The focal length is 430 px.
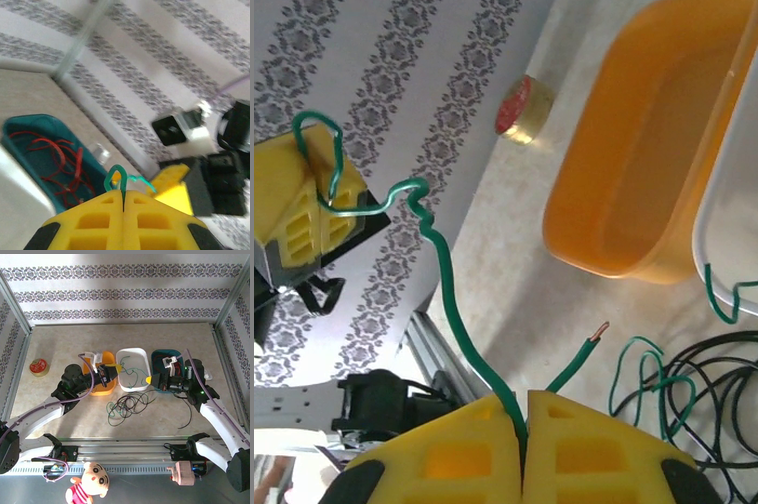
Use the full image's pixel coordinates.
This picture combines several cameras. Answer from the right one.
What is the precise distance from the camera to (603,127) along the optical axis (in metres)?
0.41

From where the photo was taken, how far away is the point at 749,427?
256mm

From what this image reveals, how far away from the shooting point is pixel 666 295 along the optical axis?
0.34 meters

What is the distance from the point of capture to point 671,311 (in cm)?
33.2

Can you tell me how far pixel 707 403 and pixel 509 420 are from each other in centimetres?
25.8

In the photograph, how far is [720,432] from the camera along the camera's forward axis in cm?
26.9

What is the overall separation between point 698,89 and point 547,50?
38.3 centimetres

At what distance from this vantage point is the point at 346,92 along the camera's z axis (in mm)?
699

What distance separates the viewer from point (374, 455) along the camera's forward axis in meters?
0.07

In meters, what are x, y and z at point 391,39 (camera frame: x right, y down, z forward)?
(-0.189, -0.353, 0.707)

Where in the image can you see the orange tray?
(657, 131)

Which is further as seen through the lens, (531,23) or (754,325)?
(531,23)

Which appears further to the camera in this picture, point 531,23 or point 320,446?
point 531,23

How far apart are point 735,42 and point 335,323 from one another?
72.9 centimetres

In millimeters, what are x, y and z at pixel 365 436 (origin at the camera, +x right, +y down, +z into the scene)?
(-153, 200, 460)

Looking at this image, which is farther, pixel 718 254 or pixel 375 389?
pixel 375 389

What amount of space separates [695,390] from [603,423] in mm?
255

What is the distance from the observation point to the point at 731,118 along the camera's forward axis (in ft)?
0.85
